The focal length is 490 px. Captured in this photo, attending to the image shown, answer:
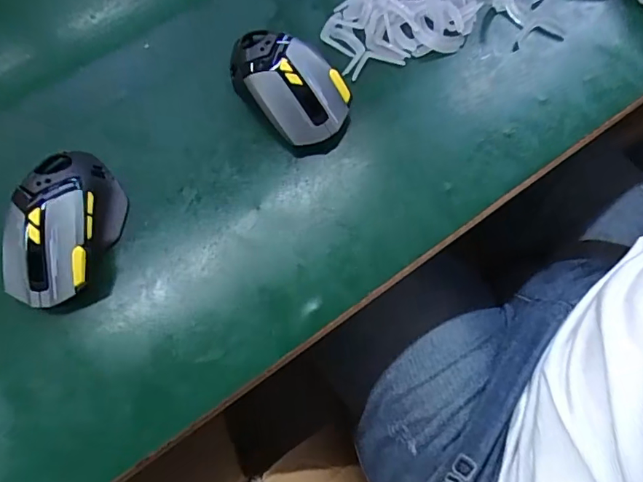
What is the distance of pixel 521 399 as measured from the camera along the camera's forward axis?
0.40 m

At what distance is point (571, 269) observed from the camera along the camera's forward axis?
45.7cm

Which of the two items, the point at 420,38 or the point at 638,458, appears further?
the point at 420,38

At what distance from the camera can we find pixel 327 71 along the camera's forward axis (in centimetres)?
37.7

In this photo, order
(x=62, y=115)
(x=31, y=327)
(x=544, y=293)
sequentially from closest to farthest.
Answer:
(x=31, y=327) < (x=62, y=115) < (x=544, y=293)

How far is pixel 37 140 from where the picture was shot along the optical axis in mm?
398

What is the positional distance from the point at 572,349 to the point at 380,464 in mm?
210

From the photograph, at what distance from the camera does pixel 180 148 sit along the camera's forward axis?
39.9cm

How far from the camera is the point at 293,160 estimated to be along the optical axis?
1.288 ft

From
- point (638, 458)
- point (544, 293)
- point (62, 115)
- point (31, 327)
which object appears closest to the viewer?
point (638, 458)

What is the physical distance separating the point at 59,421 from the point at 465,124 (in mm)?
370

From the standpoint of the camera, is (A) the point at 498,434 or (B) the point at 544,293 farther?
(B) the point at 544,293

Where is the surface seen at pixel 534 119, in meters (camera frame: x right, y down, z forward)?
(0.173, -0.099, 0.395)

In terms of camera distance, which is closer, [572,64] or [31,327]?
[31,327]

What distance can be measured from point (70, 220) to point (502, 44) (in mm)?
367

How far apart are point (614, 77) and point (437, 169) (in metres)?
0.17

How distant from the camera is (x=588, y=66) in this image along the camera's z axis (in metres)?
0.41

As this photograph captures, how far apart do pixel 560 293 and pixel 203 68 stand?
1.246 feet

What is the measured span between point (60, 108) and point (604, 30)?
46.1cm

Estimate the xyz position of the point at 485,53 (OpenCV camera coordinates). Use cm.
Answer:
(14.0, -16.0, 41.4)

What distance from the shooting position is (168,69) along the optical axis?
1.405ft

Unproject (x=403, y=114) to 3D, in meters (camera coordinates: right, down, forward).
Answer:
(0.068, -0.106, 0.408)

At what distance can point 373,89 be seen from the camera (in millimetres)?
406
